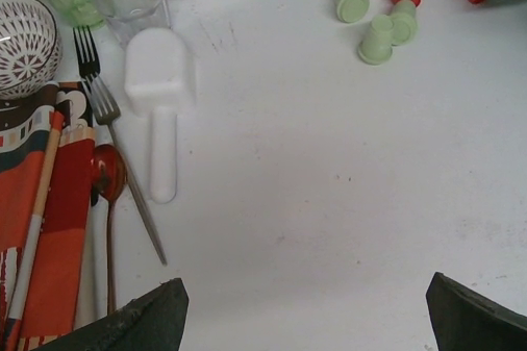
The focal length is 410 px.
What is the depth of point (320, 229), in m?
0.384
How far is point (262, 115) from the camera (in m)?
0.427
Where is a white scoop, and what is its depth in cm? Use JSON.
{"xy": [158, 59], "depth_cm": 40.4}
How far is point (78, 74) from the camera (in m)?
0.446
